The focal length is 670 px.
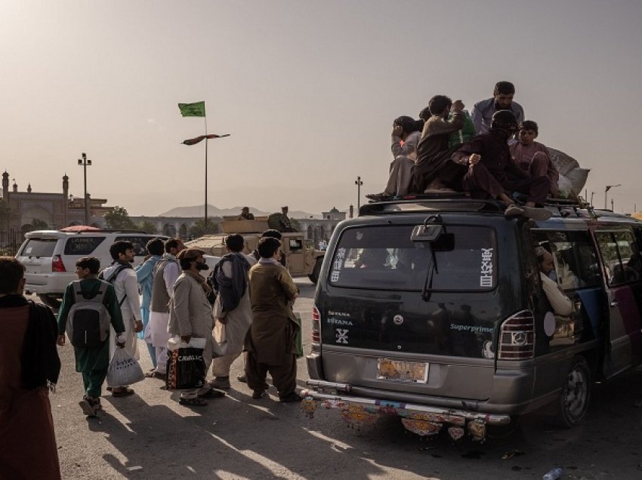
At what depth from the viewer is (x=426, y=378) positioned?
492 centimetres

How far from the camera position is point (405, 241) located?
17.1 feet

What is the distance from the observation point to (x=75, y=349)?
6.41m

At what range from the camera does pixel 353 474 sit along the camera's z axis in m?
4.70

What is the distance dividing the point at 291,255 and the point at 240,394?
12.9 m

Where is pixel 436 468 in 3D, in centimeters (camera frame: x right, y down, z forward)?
(83, 164, 480)

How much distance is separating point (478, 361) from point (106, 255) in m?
12.3

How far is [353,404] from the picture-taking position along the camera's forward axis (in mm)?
5125

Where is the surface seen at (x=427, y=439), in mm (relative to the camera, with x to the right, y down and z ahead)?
(876, 1637, 5461)

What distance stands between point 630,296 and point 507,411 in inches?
106

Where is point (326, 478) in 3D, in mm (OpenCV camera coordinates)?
(39, 1655, 4629)

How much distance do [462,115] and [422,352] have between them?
2381 mm

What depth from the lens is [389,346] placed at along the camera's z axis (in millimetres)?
5090

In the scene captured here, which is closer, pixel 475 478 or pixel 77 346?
pixel 475 478

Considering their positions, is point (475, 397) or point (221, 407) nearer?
point (475, 397)

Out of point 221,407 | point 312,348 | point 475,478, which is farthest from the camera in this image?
point 221,407

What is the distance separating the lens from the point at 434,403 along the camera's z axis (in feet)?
15.9

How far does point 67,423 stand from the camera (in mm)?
6078

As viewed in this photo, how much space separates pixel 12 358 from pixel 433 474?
9.39 ft

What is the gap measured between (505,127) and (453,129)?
1.73 ft

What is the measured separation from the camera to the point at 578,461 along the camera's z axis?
16.0 feet

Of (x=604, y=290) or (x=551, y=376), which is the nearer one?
(x=551, y=376)

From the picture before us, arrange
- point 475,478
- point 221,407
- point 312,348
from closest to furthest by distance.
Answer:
point 475,478 < point 312,348 < point 221,407
